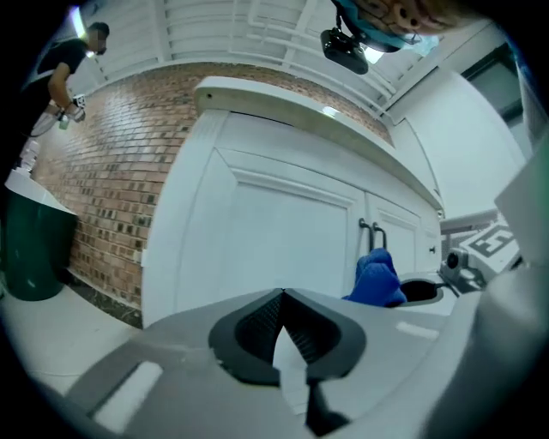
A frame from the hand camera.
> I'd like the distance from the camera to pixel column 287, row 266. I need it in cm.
About 17.2 cm.
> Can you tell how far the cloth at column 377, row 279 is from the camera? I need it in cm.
About 9.5 cm.
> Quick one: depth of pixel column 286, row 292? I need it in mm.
About 98 mm.
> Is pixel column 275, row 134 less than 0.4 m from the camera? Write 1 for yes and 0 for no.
1
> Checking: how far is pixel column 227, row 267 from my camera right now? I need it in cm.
About 15.0 cm.
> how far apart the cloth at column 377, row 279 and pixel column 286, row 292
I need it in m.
About 0.082 m.
